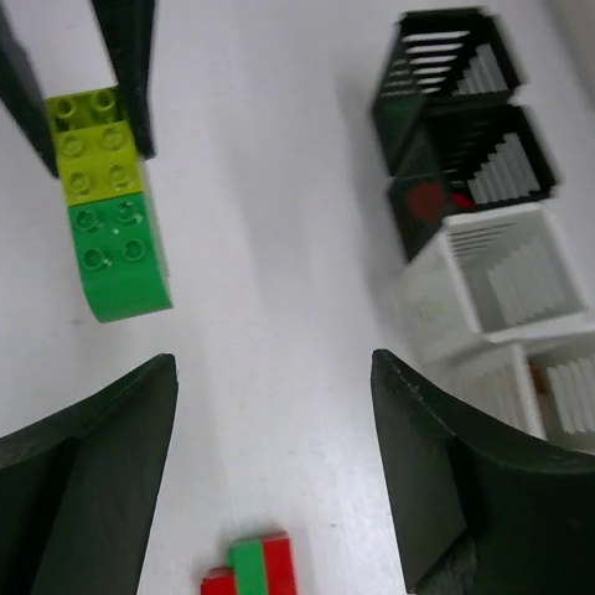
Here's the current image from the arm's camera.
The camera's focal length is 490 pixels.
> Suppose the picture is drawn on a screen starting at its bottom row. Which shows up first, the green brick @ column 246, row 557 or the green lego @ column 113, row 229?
the green brick
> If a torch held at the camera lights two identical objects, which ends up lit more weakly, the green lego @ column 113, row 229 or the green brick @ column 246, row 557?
the green brick
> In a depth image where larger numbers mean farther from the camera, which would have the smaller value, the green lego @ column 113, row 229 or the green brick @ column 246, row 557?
the green lego
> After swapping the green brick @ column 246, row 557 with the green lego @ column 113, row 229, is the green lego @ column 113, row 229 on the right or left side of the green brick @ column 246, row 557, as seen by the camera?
right
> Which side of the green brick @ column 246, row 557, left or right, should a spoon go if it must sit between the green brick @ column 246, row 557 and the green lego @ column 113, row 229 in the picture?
left
